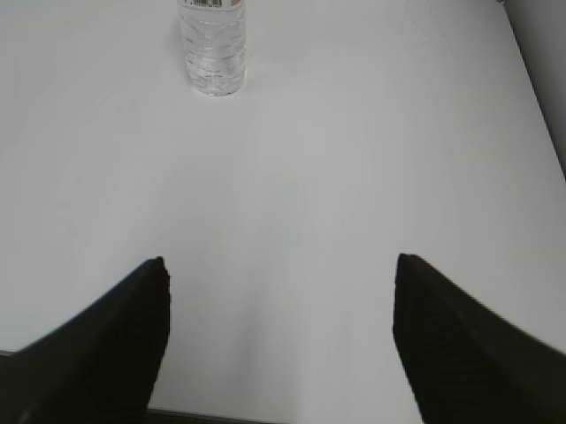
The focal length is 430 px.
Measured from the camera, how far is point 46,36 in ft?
1.596

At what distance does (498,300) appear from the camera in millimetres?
366

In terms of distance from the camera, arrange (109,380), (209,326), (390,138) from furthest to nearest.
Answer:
(390,138)
(209,326)
(109,380)

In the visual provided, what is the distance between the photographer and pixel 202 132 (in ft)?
1.421

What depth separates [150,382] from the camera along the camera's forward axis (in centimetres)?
10.5

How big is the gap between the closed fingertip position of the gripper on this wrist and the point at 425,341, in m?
0.040

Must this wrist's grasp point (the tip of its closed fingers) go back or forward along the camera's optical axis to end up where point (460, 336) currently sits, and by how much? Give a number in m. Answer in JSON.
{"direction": "back", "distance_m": 0.038}

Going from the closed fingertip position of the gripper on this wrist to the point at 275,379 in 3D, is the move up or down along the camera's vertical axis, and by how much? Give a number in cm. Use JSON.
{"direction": "down", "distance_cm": 10.6}

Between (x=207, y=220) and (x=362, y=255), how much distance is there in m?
0.137

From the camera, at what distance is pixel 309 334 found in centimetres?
33.1

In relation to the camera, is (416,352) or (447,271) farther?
(447,271)

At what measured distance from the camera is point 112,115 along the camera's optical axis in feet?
1.417

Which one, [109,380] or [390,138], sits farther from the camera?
[390,138]

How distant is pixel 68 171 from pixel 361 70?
33.4cm

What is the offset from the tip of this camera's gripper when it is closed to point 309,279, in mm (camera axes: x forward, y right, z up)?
(235, 22, -43)

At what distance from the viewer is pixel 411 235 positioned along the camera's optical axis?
0.392 meters

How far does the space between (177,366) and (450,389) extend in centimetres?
25.9

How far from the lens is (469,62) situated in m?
0.545

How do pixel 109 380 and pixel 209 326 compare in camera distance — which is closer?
pixel 109 380

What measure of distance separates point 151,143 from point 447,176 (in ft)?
0.959

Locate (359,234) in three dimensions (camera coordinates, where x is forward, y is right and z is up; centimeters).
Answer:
(38.6, 6.6, -3.4)

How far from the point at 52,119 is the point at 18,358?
40.3 centimetres

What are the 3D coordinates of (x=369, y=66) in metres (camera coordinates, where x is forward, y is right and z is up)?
(0.520, 0.100, 0.155)

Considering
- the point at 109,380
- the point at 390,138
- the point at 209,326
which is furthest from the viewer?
the point at 390,138

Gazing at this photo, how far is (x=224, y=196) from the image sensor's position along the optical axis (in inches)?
15.45

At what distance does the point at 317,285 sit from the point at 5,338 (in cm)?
22.8

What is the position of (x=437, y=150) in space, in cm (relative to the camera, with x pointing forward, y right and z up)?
(45.4, 15.9, 4.7)
